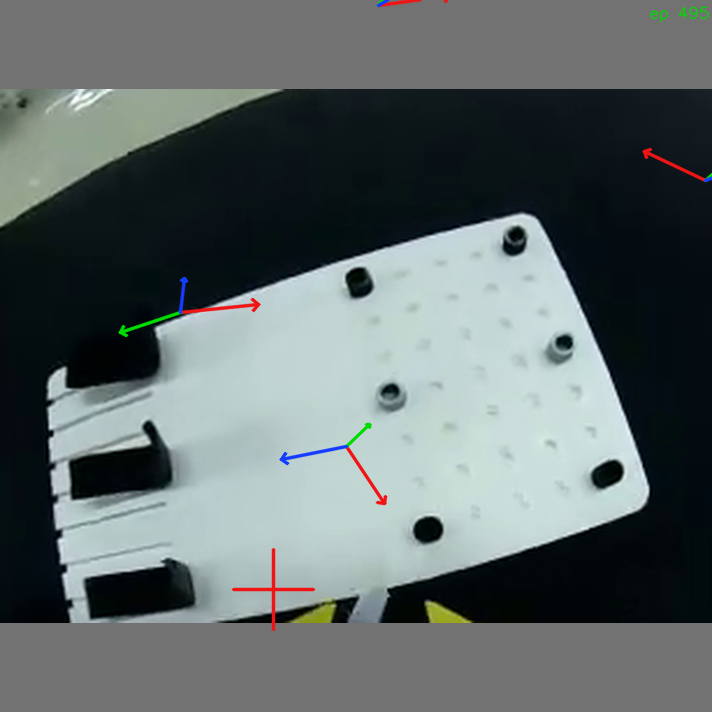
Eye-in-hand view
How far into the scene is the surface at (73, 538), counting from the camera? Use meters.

0.222

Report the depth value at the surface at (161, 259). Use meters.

0.284

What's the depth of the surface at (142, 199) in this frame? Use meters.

0.312

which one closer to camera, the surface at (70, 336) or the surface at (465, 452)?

surface at (465, 452)

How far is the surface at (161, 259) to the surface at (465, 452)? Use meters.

0.212

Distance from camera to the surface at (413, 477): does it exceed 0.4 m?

No

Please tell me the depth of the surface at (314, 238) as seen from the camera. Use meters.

0.266

